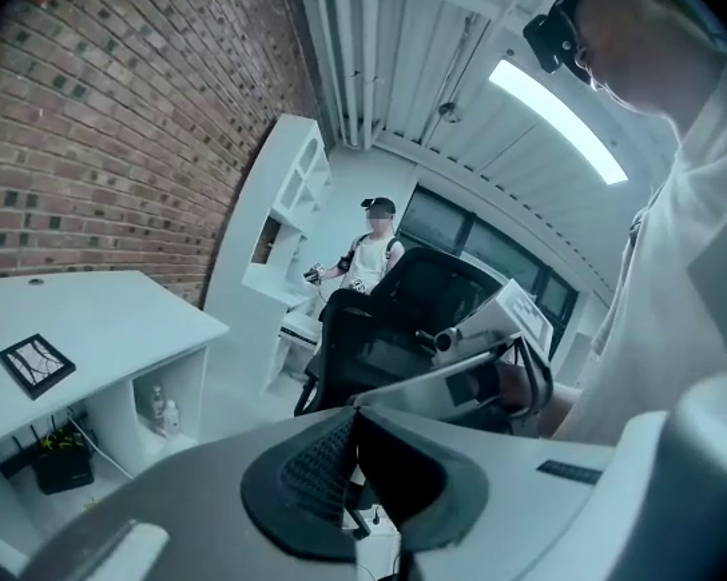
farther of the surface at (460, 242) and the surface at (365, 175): The surface at (460, 242).
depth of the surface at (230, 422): 0.92 m.
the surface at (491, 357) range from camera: 0.14 m.
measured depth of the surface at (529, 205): 2.27 m.
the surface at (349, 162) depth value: 2.22 m.
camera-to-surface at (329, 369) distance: 0.53 m.
